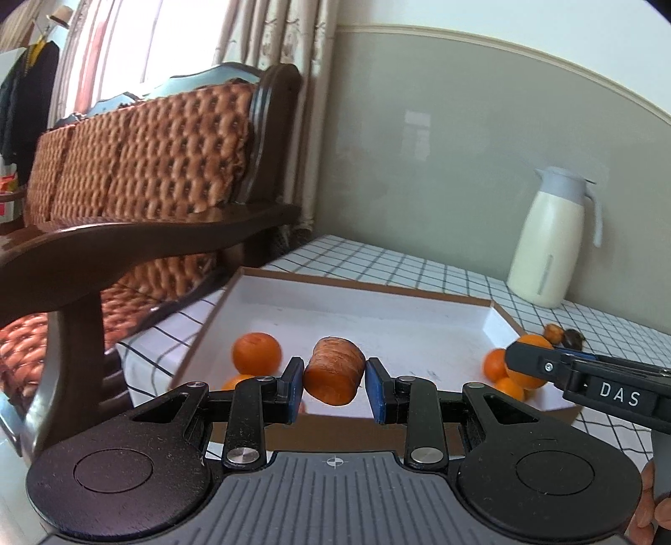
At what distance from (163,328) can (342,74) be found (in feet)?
2.250

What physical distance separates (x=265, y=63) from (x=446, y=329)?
27.97 inches

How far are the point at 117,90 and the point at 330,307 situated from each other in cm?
160.3

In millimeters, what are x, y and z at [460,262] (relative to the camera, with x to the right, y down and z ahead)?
(288, -62, 682)

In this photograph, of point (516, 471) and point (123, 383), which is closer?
point (516, 471)

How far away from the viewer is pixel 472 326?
387 millimetres

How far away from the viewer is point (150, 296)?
663 millimetres

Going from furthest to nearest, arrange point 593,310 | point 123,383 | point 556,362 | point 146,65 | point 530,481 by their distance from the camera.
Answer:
point 146,65, point 593,310, point 123,383, point 556,362, point 530,481

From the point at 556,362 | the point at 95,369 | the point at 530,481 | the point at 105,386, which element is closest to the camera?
the point at 530,481

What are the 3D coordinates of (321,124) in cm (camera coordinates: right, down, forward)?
(-3.3, -38.8, 66.6)

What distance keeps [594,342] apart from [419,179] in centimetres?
50.2

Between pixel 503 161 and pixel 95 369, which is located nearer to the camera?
pixel 95 369

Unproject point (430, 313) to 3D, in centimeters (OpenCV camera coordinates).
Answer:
(11.9, 3.0, 38.2)

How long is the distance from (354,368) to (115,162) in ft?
3.167

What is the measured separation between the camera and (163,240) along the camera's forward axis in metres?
0.345

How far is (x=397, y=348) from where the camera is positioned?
0.328 m

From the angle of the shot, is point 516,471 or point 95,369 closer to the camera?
point 516,471

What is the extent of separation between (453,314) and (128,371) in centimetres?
38.4

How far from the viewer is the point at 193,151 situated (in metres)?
0.599

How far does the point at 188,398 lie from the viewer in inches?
3.24

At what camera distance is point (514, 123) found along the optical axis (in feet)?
1.767

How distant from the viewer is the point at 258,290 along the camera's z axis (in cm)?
36.1

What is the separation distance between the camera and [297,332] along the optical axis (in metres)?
0.330
